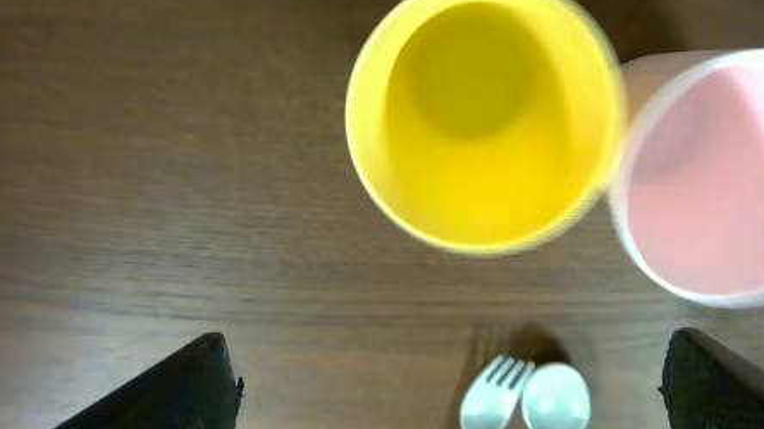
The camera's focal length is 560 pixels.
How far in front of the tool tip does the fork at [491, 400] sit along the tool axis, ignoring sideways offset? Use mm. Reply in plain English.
About 125 millimetres, forward only.
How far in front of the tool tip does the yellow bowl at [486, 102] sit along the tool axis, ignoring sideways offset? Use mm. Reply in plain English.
About 154 millimetres, forward only.
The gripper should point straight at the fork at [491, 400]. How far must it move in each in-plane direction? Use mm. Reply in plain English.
Move 17 millimetres right and 154 millimetres down.
